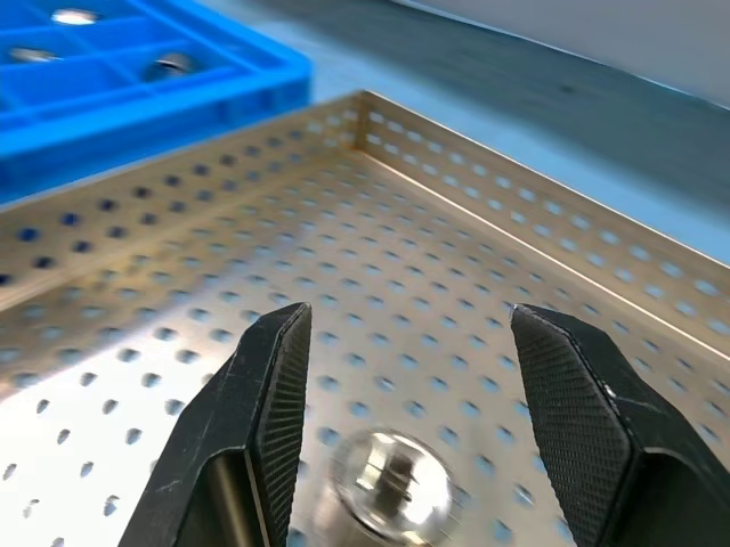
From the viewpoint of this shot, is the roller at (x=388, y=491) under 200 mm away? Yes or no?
Yes

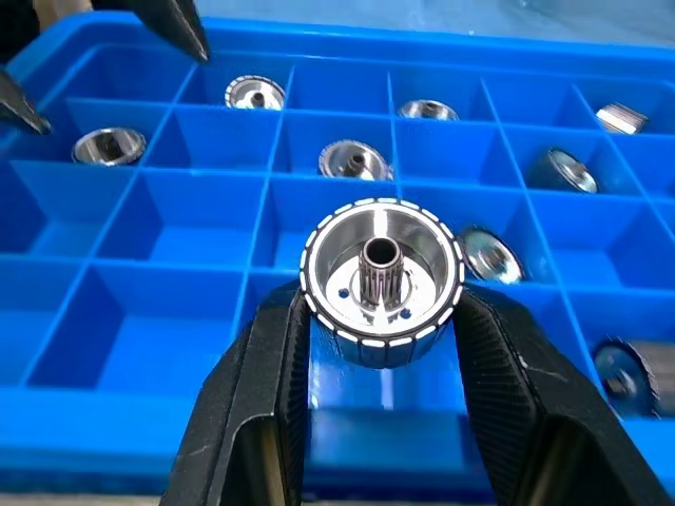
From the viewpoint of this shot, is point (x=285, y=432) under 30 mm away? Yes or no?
No

